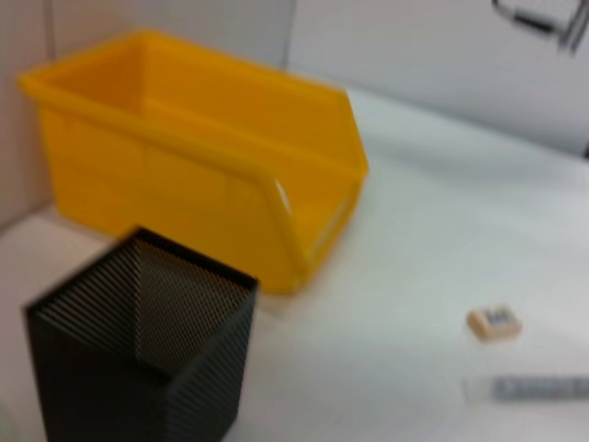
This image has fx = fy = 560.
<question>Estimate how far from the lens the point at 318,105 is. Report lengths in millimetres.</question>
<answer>427 mm.</answer>
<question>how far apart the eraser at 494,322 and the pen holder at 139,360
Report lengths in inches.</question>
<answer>9.8 in.</answer>
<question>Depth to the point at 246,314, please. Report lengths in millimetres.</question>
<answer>253 mm.</answer>
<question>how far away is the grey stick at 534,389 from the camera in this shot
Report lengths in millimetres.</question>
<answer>369 mm.</answer>
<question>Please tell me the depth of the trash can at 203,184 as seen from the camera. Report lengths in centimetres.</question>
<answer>35.4 cm.</answer>
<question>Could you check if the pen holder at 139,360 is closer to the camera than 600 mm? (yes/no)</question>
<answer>Yes.</answer>
